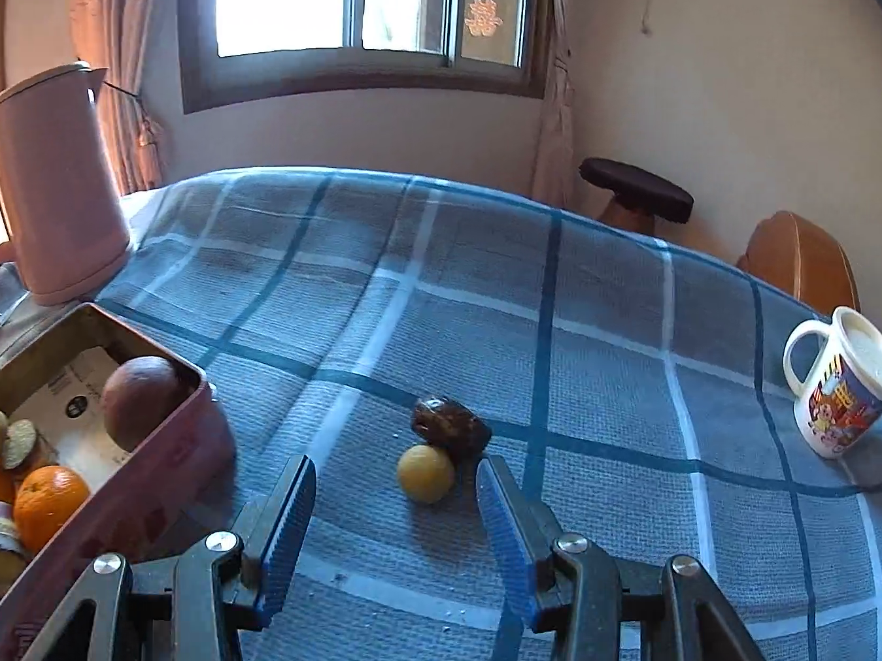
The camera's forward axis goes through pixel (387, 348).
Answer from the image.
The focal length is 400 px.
Give me the signed offset of the wrinkled dark date from the camera along each of the axes x right, y down, z forward, in millimetres.
[26, 28, 174]
